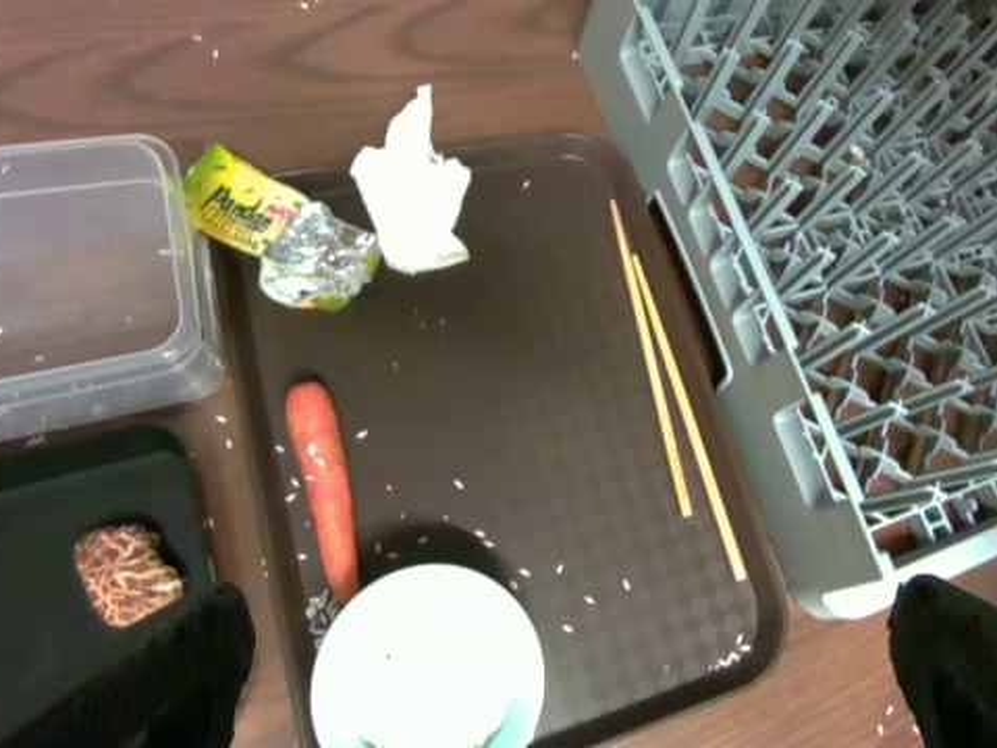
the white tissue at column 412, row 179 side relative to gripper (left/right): left
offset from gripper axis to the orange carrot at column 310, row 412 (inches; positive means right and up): [-6, -5]
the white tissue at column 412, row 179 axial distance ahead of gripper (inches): 16
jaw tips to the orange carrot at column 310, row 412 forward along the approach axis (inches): 11
